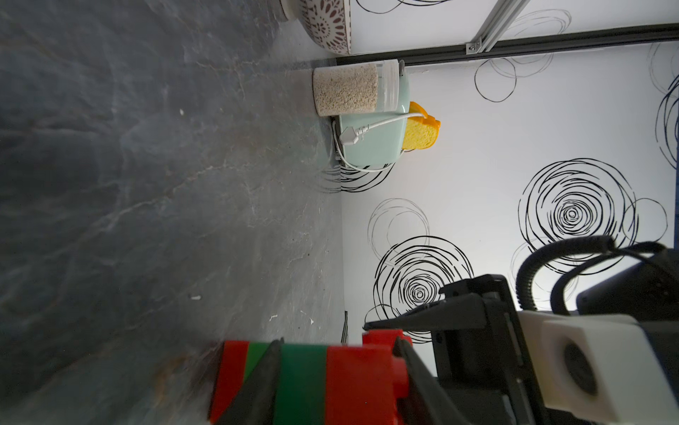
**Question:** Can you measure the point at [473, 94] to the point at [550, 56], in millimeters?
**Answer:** 223

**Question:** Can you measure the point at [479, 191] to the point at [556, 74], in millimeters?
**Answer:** 366

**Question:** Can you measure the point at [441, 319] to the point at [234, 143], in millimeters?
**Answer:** 165

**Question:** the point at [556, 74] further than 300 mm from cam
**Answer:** yes

